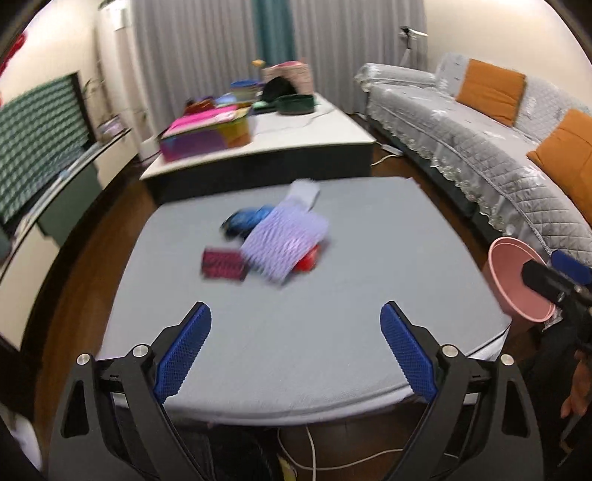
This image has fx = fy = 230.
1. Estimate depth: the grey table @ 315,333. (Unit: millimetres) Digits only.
287
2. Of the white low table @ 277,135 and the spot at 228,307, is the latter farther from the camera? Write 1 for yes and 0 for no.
0
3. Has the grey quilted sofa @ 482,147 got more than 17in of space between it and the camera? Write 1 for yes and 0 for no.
1
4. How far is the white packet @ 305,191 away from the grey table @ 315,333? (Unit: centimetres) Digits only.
29.3
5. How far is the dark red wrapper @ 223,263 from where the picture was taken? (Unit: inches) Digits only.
14.2
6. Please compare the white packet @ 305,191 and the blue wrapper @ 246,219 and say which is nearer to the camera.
blue wrapper
